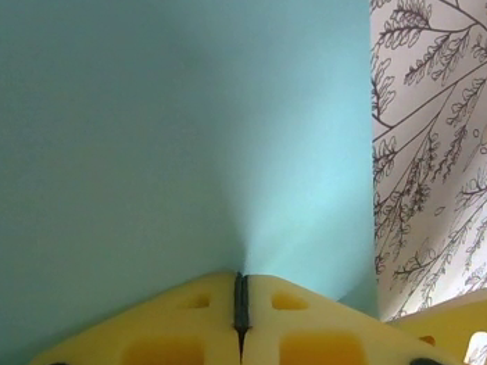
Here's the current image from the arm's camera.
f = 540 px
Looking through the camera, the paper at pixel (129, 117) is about 0.065 m away.
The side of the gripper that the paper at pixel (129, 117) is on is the left.
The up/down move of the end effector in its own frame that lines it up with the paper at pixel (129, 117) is 0.042 m up.
